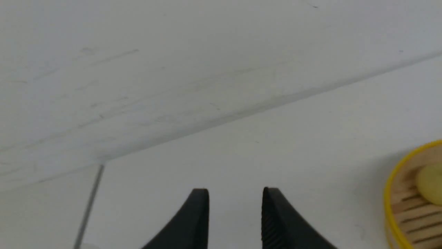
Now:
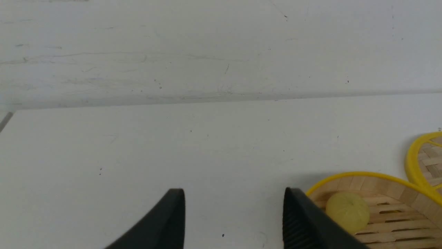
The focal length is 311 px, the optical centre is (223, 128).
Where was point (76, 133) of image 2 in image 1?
[157, 168]
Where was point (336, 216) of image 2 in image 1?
[428, 191]
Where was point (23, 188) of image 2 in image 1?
[126, 226]
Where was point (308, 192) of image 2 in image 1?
[391, 175]
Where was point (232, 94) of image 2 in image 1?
[288, 97]
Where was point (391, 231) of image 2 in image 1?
out of view
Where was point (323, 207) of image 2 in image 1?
[413, 186]
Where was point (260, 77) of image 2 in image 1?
[311, 72]
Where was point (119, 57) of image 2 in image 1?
[176, 92]
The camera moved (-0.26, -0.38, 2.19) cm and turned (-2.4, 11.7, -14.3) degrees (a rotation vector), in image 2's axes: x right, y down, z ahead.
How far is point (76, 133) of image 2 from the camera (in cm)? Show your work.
In image 1: (157, 168)
Lens distortion: small
Corrected for the turn = (157, 168) rotated by (2.4, -11.7, 14.3) degrees = (81, 130)
Disparity in x = 81 − 76 = 5 px, too small to triangulate
Depth ≈ 63.8 cm
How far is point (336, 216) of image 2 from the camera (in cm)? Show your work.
In image 1: (428, 191)
Lens distortion: small
Corrected for the turn = (428, 191) rotated by (2.4, -11.7, 14.3) degrees = (329, 208)
Disparity in y = 208 − 216 = -8 px, too small to triangulate
Depth ≈ 41.9 cm
